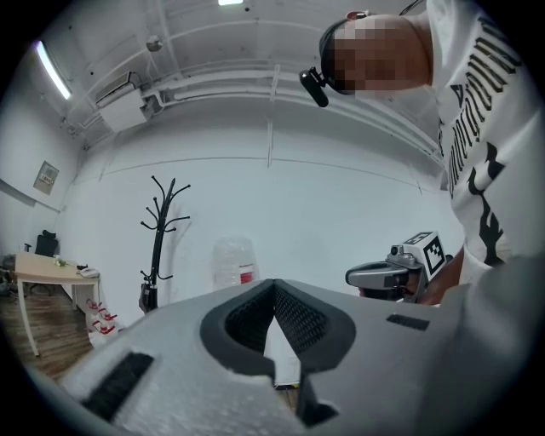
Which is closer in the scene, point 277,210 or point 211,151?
point 277,210

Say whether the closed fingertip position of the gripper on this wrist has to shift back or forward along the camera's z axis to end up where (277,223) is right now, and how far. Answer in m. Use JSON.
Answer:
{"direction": "forward", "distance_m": 0.916}

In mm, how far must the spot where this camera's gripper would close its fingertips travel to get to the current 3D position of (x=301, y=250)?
913

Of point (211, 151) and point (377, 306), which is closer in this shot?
point (377, 306)

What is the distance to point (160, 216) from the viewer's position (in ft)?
2.371

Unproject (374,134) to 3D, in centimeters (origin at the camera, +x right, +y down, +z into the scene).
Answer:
(163.3, -132.3, 153.2)

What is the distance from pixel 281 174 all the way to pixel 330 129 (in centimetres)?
111.1

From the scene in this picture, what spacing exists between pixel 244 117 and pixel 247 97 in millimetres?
518

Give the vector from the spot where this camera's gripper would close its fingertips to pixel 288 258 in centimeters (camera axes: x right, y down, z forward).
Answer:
(11.2, 26.8, 83.7)

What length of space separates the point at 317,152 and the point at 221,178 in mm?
1052

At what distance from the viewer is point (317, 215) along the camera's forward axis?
1071mm

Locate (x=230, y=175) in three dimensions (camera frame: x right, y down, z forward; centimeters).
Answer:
(-39.2, -37.7, 113.5)

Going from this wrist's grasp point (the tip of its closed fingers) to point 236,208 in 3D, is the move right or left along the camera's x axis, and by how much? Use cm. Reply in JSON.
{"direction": "left", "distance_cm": 30.8}

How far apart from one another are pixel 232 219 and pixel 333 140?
1.533 meters

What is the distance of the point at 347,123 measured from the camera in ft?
4.984

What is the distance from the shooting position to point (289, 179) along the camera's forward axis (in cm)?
116.5

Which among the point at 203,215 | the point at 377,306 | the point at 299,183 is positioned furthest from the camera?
the point at 299,183

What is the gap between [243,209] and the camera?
3.423 feet

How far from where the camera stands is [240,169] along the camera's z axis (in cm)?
116.6

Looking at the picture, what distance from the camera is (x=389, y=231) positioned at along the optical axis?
108.1 centimetres

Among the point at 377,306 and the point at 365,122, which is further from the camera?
the point at 365,122

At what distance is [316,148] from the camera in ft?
4.346

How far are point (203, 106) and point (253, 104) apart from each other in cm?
78.2

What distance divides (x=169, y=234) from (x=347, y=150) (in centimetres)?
212.5

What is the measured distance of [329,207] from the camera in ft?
3.629

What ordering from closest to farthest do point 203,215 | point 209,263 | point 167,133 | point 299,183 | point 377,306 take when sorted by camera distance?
point 377,306
point 209,263
point 203,215
point 299,183
point 167,133

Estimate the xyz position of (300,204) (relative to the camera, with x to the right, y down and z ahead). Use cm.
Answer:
(23.9, -10.0, 109.2)
